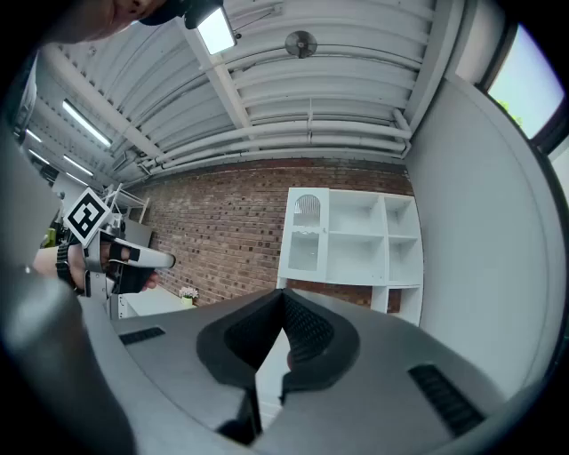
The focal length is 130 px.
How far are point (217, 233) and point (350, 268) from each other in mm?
1337

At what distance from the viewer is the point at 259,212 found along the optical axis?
1350mm

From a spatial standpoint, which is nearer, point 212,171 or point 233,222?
point 233,222

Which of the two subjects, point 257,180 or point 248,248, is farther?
point 257,180

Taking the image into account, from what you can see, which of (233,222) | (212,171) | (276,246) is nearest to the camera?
(276,246)

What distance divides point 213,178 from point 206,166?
1.165 feet

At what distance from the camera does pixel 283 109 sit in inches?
48.83

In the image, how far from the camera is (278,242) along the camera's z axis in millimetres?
1218

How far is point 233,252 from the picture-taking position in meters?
1.267

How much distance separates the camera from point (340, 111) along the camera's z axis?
113.5 cm

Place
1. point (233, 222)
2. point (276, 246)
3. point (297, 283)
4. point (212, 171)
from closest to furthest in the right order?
point (297, 283) → point (276, 246) → point (233, 222) → point (212, 171)

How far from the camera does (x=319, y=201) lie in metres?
0.915

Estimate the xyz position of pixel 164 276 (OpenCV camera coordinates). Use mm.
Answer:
(-1594, 683, 1344)

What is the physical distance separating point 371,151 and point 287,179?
944 mm

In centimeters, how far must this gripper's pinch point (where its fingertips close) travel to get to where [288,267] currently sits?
75.4

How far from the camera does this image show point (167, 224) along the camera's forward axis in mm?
1598

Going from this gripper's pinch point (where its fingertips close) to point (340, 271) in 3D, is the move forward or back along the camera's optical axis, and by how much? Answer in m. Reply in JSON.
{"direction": "forward", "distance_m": 0.860}

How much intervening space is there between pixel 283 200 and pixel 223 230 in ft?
2.334

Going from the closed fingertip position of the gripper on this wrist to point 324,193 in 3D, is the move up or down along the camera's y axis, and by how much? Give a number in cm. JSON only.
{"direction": "up", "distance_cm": 27.9}

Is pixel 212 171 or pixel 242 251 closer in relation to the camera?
pixel 242 251

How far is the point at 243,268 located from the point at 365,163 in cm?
171.9

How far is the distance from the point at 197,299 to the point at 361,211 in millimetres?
1841

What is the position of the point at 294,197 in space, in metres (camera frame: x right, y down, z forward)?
(0.067, -0.198, 0.965)

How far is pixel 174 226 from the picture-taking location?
155.1cm

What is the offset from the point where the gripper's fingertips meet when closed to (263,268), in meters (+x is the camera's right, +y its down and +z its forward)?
(-0.190, 0.343, 1.061)

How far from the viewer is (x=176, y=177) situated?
1.907 m

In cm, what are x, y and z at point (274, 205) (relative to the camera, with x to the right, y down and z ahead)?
(-11.3, -19.4, 134.2)
